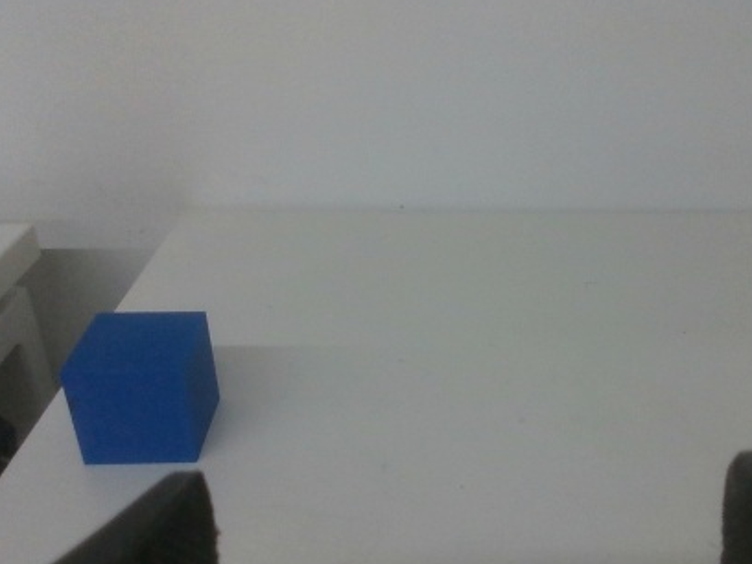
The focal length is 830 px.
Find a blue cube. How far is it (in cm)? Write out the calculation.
Pixel: (141, 367)
Edges: (138, 314), (142, 462)
Size in the image = √((142 − 138)² + (462 − 314)²) = 148 px
Actual size ≈ 6.9 cm
Depth = focal length × actual size / size in the image = 830 × 6.9 / 148 = 38.7 cm
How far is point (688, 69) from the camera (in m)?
0.58
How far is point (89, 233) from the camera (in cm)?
66.4
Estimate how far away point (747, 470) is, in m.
0.11
